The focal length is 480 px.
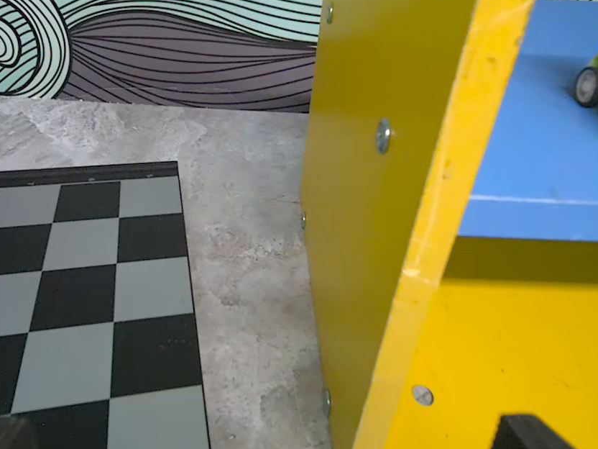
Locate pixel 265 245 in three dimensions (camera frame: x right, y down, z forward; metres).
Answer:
(-0.023, 0.012, 0.322)

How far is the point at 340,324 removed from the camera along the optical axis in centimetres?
21.8

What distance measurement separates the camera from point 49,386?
19.0cm

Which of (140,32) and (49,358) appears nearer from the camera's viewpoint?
(49,358)

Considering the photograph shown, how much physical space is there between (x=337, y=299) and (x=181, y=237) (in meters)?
0.093

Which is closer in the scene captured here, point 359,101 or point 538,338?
point 359,101

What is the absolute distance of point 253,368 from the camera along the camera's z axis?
0.827 ft

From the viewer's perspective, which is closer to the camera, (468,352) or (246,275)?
(468,352)

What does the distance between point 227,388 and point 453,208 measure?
0.157 metres

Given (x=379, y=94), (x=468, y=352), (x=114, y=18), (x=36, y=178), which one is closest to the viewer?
(x=379, y=94)

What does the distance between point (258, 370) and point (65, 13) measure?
0.368m

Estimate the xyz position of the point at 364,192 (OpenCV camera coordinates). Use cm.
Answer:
(2.3, -1.2, 17.8)

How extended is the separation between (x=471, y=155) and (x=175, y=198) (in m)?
0.201

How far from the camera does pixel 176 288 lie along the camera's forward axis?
0.233m

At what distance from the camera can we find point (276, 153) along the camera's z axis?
1.336 feet

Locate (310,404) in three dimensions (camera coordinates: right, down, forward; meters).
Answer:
(0.004, 0.079, 0.242)

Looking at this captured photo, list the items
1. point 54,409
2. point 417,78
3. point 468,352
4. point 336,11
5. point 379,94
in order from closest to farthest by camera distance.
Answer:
point 417,78 < point 379,94 < point 54,409 < point 336,11 < point 468,352

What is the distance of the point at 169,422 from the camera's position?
0.613 feet

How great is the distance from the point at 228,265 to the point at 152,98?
254mm

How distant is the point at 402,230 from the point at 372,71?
0.059 meters

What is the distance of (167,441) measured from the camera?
7.15 inches

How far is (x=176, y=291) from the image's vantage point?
0.232 meters

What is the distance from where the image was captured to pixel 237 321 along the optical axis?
272 mm
